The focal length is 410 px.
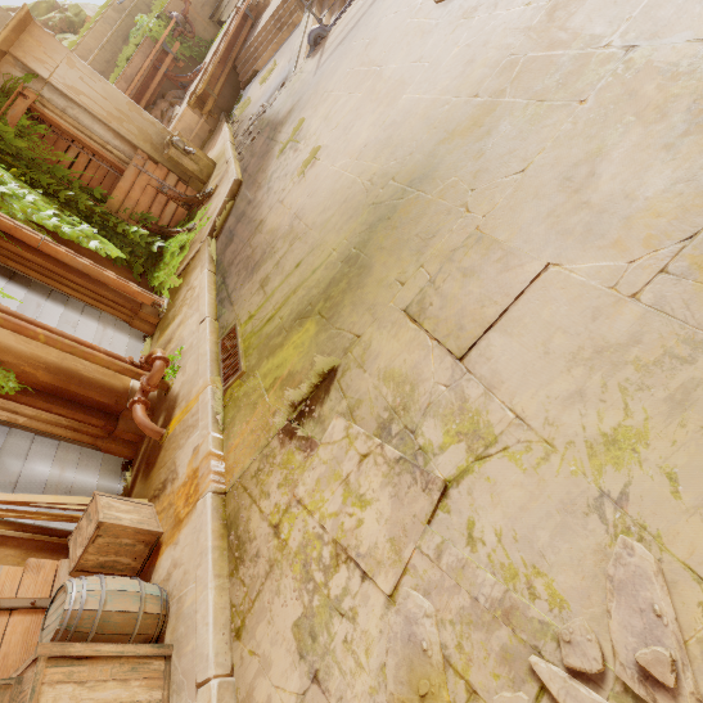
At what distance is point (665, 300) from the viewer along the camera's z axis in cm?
214

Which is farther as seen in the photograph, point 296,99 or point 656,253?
point 296,99

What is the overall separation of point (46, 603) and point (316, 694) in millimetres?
2912

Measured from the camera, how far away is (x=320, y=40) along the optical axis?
9.25 meters

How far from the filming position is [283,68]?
10973 millimetres

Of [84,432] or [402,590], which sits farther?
[84,432]

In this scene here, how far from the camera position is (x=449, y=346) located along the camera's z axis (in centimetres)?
294

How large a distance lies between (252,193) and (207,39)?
537 inches

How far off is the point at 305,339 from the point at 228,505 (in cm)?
180

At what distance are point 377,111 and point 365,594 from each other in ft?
18.4

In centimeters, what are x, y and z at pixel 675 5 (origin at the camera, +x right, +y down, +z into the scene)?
(221, -237, 291)

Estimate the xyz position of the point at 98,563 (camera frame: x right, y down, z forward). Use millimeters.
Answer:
(-2473, 2063, 3909)

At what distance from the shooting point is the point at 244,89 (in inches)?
544

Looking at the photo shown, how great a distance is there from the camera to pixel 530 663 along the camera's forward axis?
72.2 inches

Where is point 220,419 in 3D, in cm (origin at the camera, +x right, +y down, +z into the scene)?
(-150, 77, 462)

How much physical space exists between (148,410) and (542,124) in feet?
19.1

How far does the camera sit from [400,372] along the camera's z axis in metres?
3.17

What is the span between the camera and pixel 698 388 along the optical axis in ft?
6.21

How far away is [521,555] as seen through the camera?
6.81 ft

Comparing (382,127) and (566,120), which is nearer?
(566,120)

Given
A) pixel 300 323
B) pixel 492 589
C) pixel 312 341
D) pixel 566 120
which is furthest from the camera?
pixel 300 323

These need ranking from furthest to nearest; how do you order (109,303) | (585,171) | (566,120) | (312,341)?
1. (109,303)
2. (312,341)
3. (566,120)
4. (585,171)

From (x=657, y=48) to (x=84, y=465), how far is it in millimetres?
6958
